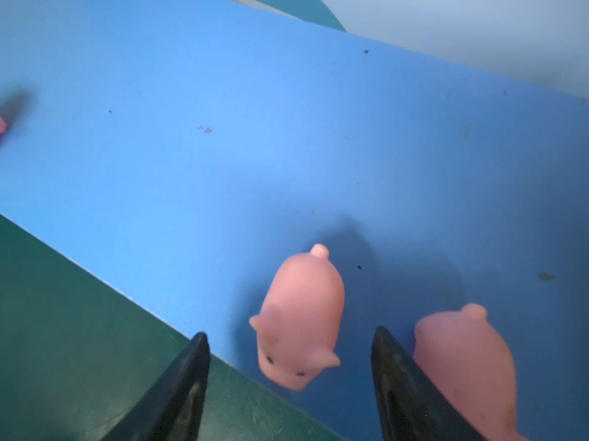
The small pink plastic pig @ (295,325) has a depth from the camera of 9 cm.
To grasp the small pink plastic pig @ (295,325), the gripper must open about 3 cm.
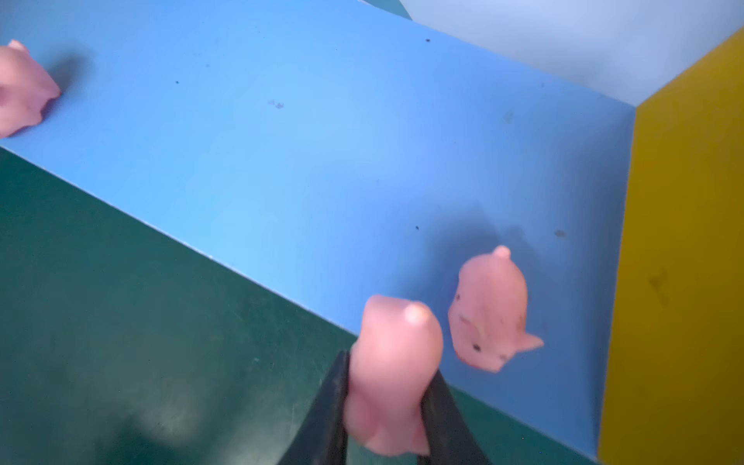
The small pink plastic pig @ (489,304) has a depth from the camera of 11 cm.
